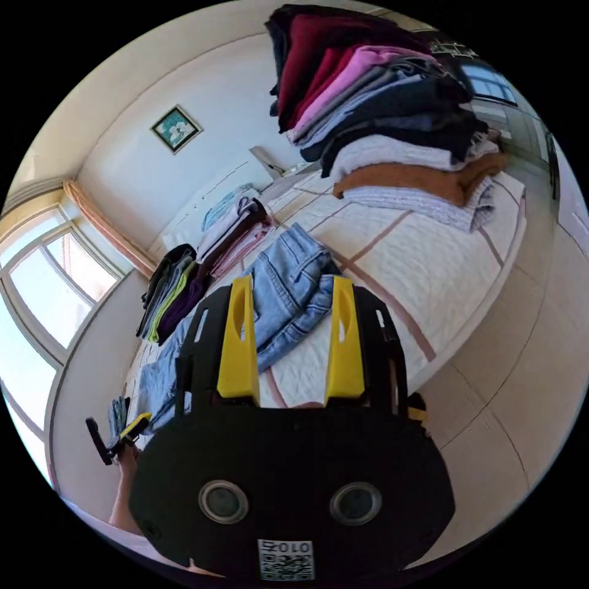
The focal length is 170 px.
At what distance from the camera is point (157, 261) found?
1859 millimetres

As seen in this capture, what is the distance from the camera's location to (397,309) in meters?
0.19

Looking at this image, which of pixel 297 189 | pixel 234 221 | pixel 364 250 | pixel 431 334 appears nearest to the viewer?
pixel 431 334

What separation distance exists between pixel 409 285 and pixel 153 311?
2.815ft

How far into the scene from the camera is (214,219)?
5.291ft

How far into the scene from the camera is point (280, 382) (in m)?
0.23

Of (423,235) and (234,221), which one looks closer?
(423,235)

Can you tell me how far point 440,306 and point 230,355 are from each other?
213mm

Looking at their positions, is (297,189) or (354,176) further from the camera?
(297,189)

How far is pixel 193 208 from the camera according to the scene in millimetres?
1809

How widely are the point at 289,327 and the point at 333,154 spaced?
0.38 m

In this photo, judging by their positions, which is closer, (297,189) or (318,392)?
(318,392)

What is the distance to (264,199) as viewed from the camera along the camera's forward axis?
1.22 metres

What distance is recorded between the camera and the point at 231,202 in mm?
1604

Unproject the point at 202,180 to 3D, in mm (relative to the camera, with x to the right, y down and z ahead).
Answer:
(-1171, -1502, 1678)

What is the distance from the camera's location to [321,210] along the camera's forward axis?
0.47 metres

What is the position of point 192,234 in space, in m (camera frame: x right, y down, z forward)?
(-1.359, -0.874, 1.949)

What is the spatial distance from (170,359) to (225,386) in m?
0.49

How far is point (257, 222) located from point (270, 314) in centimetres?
44.1

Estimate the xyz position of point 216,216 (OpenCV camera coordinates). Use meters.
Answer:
(-0.856, -0.902, 1.615)

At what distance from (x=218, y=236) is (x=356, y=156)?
485 millimetres

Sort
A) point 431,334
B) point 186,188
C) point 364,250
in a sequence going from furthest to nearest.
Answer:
1. point 186,188
2. point 364,250
3. point 431,334

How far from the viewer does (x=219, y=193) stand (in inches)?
71.53
